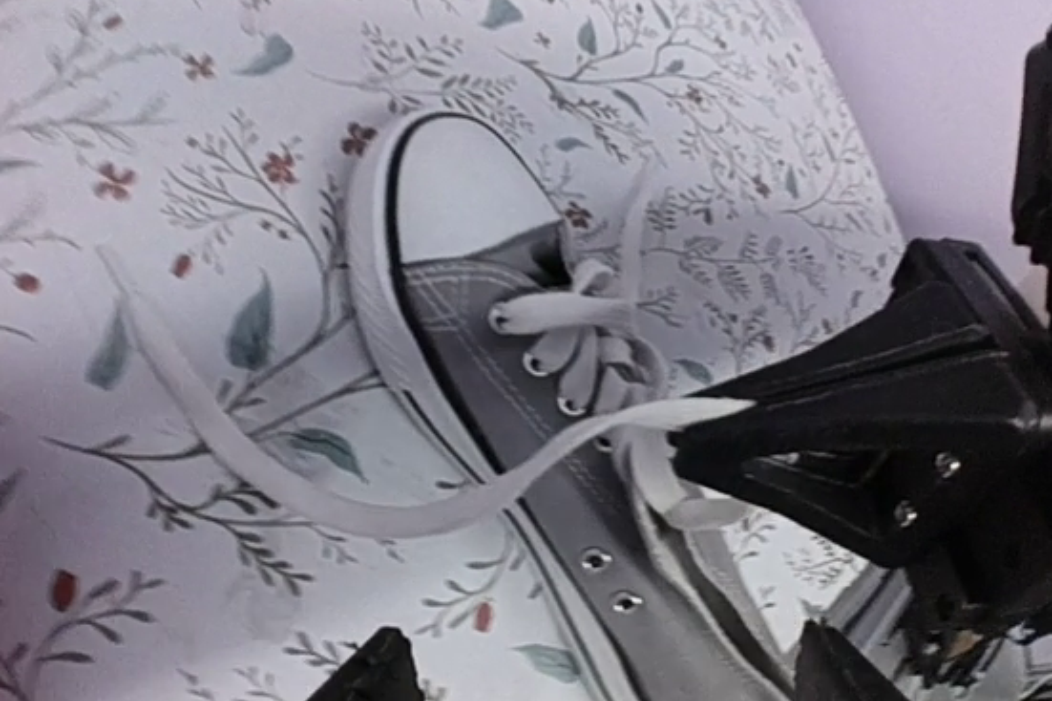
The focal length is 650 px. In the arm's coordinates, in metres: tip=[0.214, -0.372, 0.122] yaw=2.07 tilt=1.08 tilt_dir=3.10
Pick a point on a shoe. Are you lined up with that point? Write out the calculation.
Shoe: at (510, 350)
Going straight down, the gripper lands at: (340, 619)
Gap right in the image ≈ 0.027 m
Gap up in the image ≈ 0.080 m
Image right, in the arm's axes = (cos(yaw), sin(yaw)) = (cos(2.07), sin(2.07)) = (-0.479, 0.878)
Image up, in the arm's axes = (-sin(yaw), cos(yaw)) = (-0.878, -0.479)
Move = gap right · image right + gap up · image up = 0.027 · (-0.479, 0.878) + 0.080 · (-0.878, -0.479) = (-0.083, -0.015) m
New position = tip + move = (0.214, -0.372) + (-0.083, -0.015) = (0.131, -0.387) m
Length of the move = √((-0.083)² + (-0.015)²) = 0.084 m
Lined up (within 0.02 m)? 0.084 ≥ 0.02, so no
